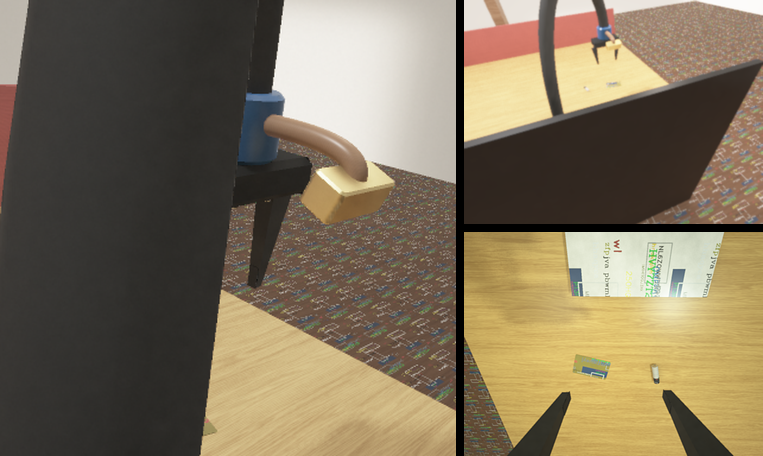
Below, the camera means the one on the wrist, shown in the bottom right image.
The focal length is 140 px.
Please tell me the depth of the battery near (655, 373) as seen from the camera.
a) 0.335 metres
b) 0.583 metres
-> a)
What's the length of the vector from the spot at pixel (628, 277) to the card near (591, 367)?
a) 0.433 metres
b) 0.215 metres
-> b)
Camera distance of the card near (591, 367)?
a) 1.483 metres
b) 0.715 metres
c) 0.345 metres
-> c)
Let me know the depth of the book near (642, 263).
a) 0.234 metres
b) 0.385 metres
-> a)
